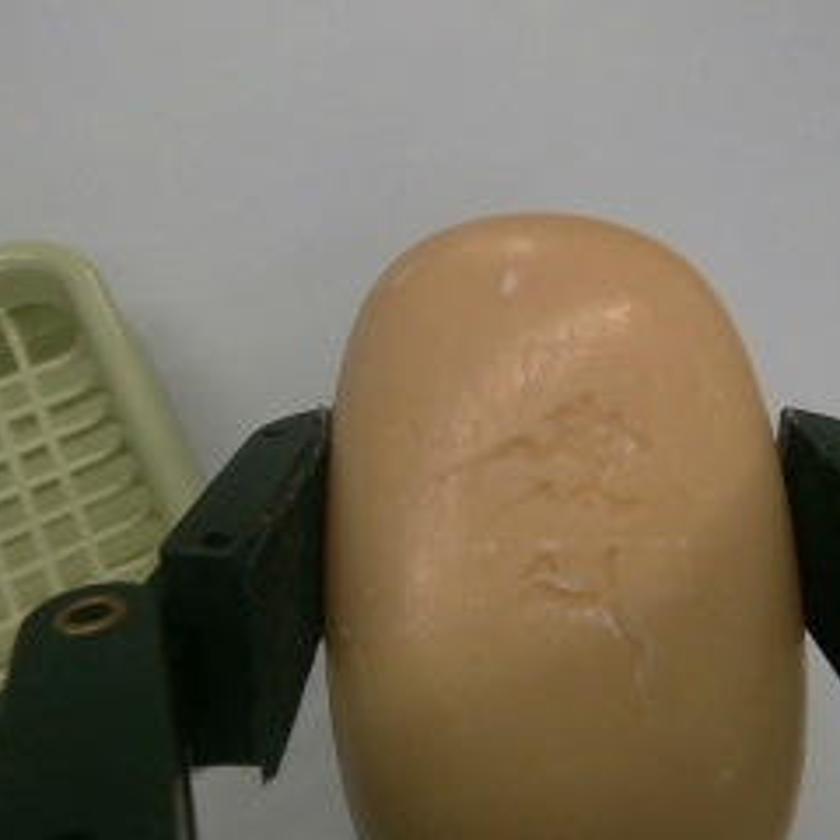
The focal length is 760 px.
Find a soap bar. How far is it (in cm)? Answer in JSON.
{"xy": [565, 673], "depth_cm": 7.4}
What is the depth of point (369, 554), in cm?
8.1
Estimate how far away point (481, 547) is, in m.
0.078
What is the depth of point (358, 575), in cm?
8.1
